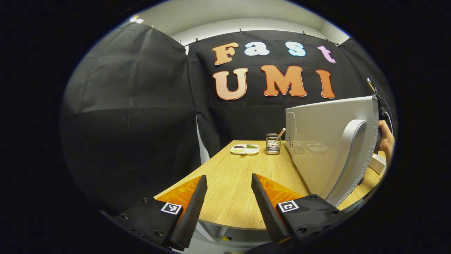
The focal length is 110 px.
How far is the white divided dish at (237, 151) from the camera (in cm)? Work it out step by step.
Actual size ~ 16.8 cm
Opposite edges: (230, 149), (259, 149)
Apparent size = 259 - 230 = 29 px
Depth = focal length * actual size / apparent size = 110 * 16.8 / 29 = 63.7 cm
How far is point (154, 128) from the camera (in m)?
0.61
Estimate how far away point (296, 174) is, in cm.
30.8
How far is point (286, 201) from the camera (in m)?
0.06
